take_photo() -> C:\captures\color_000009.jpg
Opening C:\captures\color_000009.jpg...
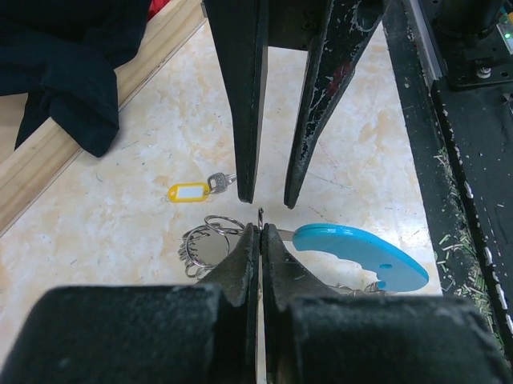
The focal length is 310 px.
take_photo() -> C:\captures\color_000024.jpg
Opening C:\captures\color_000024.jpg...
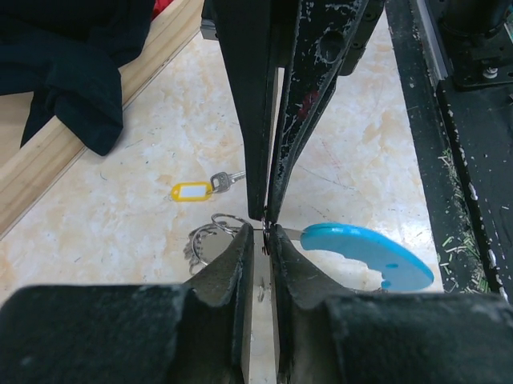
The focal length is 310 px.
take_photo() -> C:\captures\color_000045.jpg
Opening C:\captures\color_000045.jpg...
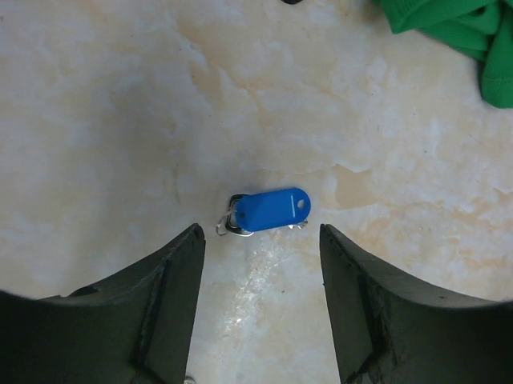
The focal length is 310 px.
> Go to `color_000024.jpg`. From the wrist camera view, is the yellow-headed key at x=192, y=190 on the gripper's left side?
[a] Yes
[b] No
[a]
